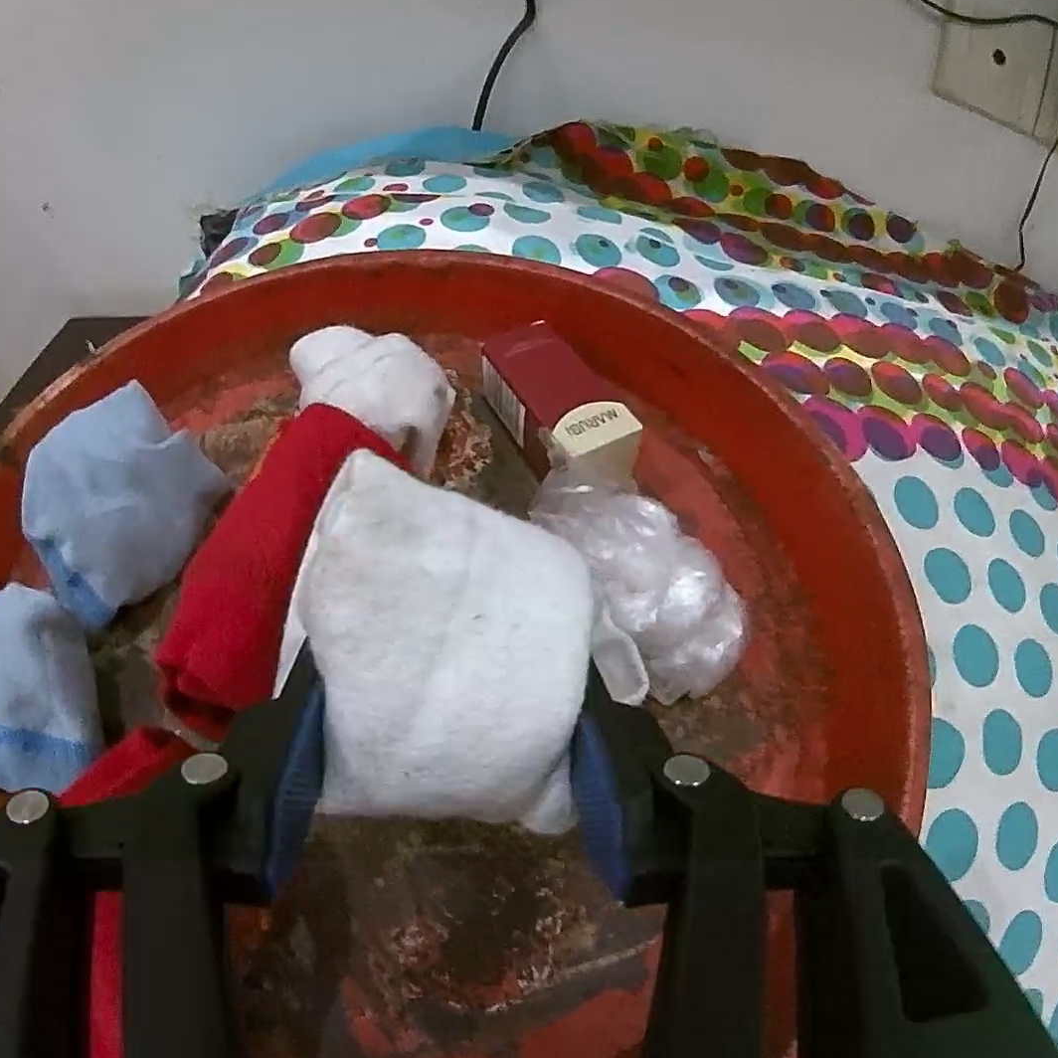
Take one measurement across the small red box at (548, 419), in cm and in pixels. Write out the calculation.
Physical size ≈ 3.6 cm
Edges: (517, 441), (604, 381)
Apparent size = √((604 − 517)² + (441 − 381)²) = 106 px
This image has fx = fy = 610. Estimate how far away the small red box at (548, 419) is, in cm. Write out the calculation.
Depth = focal length × physical size / apparent size = 610 × 3.6 / 106 = 20.7 cm
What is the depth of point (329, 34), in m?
0.310
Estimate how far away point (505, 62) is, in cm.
30.5
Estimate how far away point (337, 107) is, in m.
0.354
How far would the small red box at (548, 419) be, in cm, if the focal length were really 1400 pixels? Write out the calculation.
Depth = focal length × physical size / apparent size = 1400 × 3.6 / 106 = 47.5 cm
